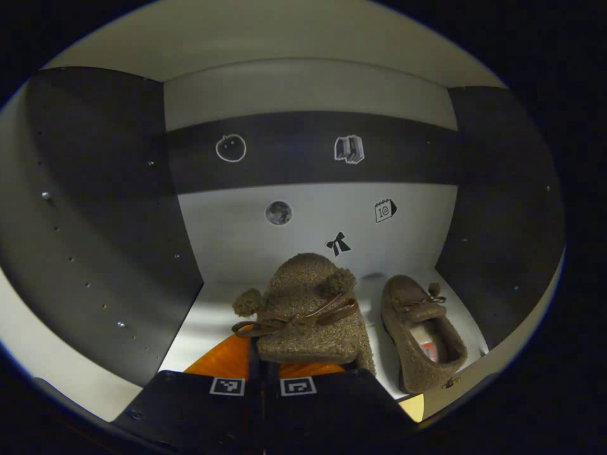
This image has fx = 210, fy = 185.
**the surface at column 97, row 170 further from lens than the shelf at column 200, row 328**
no

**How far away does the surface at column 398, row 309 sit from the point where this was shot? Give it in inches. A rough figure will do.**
Maybe 9 inches.

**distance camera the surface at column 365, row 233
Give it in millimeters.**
It's roughly 329 millimeters from the lens.

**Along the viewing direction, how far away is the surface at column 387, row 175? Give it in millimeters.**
Roughly 289 millimeters from the viewpoint.

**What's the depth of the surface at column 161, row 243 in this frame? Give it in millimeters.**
Approximately 221 millimeters.

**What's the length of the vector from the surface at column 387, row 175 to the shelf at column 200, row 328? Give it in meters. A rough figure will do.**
My estimate is 0.39 meters.

